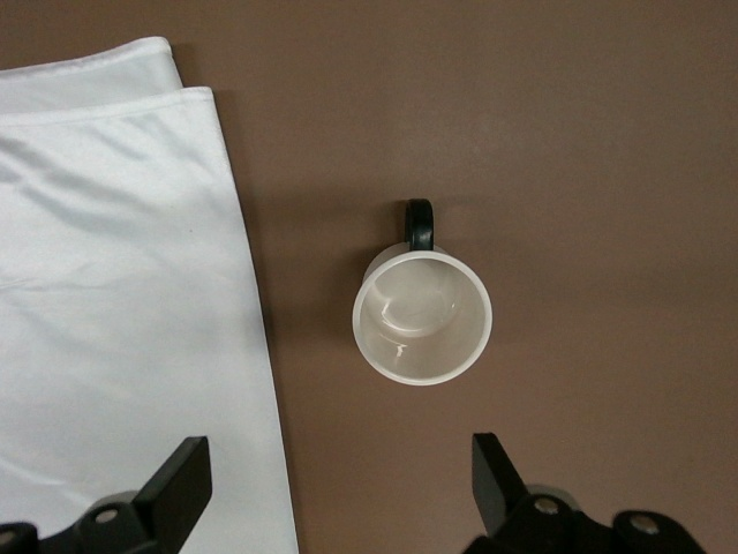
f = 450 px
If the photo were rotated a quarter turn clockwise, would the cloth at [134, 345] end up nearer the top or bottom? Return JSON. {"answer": "top"}
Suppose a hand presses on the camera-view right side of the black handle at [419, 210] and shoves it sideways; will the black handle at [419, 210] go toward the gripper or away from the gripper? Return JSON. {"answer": "toward the gripper"}
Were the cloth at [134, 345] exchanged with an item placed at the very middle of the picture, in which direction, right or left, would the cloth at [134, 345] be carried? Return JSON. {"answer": "right"}
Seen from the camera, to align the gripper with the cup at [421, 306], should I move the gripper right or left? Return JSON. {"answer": "right"}
